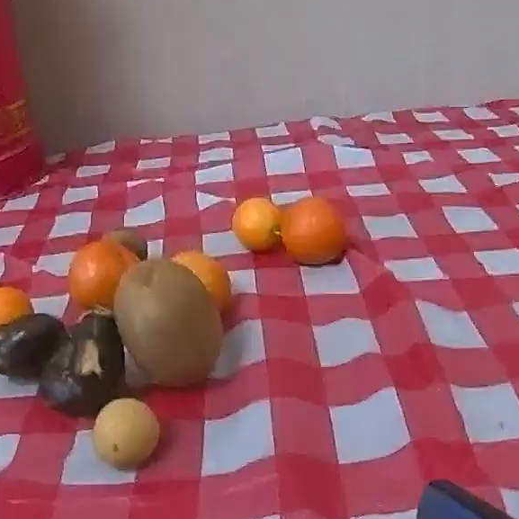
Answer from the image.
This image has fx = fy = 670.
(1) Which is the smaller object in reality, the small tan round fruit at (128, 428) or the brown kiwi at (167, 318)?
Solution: the small tan round fruit
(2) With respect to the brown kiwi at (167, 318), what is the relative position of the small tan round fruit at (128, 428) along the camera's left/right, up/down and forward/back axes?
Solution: left: 14 millimeters / down: 41 millimeters / back: 22 millimeters
